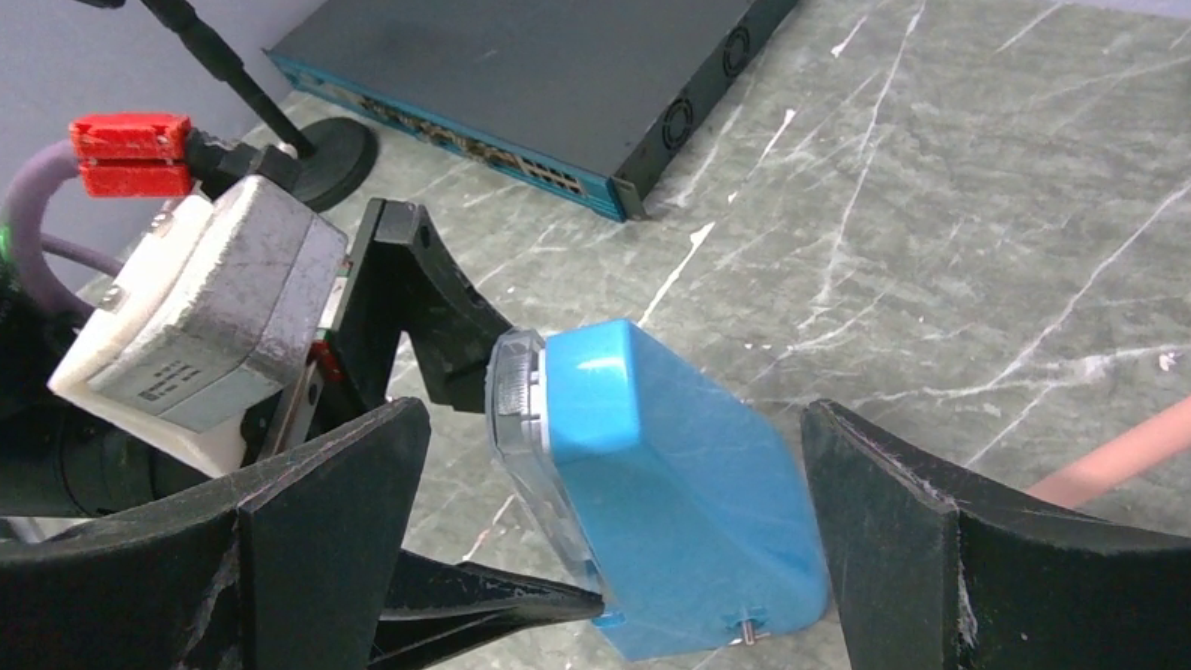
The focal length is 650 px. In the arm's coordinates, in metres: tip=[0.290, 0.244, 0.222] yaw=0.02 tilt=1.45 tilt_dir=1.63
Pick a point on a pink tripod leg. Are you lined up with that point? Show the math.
Pink tripod leg: pixel (1146, 437)
Going straight down, the gripper lands at: (642, 453)
Error right in the image ≈ 0.150 m
Error up in the image ≈ 0.022 m
Image right, in the arm's axes = (cos(yaw), sin(yaw)) = (cos(0.02), sin(0.02)) = (1.000, 0.020)
Image up, in the arm's axes = (-sin(yaw), cos(yaw)) = (-0.020, 1.000)
Move = error right * image right + error up * image up = 0.150 * (1.000, 0.020) + 0.022 * (-0.020, 1.000) = (0.150, 0.025) m
Target = tip + move = (0.290, 0.244) + (0.150, 0.025) = (0.440, 0.269) m
Distance to move = sqrt(0.150^2 + 0.025^2) = 0.152 m
Lined up (within 0.02 m)? 0.152 >= 0.02, so no
